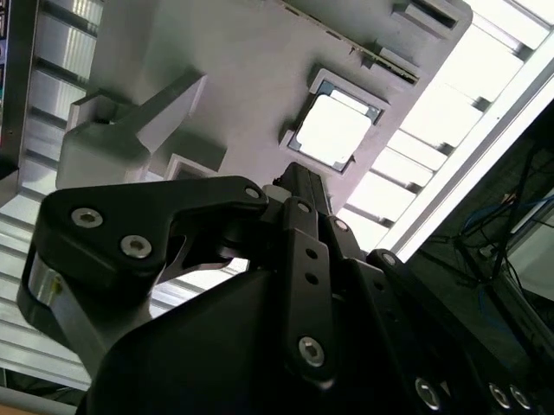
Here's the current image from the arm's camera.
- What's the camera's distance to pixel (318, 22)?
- 20.4 cm.
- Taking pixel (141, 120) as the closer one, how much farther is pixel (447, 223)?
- 111.1 cm.
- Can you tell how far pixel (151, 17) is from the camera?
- 22.3 cm.
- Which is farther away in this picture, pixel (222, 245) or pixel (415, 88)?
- Pixel (415, 88).
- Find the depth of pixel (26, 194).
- 30.4 cm.
